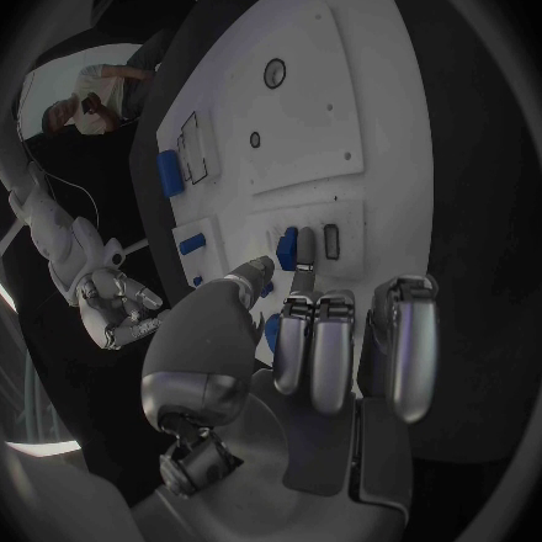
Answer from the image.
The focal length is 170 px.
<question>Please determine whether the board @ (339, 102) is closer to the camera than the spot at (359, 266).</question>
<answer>Yes.</answer>
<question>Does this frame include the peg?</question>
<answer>Yes.</answer>
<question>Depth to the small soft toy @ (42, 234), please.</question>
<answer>I don't see the small soft toy anywhere in the frame.</answer>
